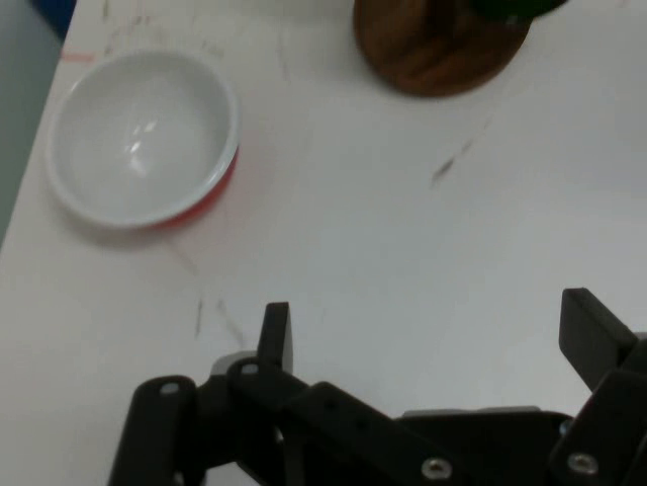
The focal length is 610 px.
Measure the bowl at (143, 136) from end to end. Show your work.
Physical size ≈ 14.3 cm
Edge pixels: (71, 210), (210, 71)
Size in the image = sqrt((210 - 71)^2 + (210 - 71)^2) = 197 px
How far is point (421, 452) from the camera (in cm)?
9.8
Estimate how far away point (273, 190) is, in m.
0.481
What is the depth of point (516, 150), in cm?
47.0
